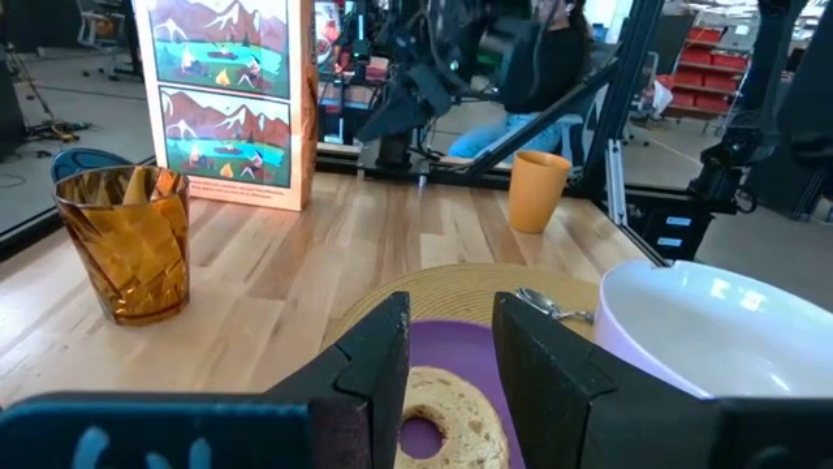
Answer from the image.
### Find the gripper-frame vertical offset from the pointing axis to the bagel @ column 444, row 399. [centimetres] Roughly is fine. Reply in plain English.
The bagel @ column 444, row 399 is 14 cm down.

### depth of the bagel @ column 444, row 399
[centimetres] Roughly is fine. Reply in plain English.
The depth is 28 cm.

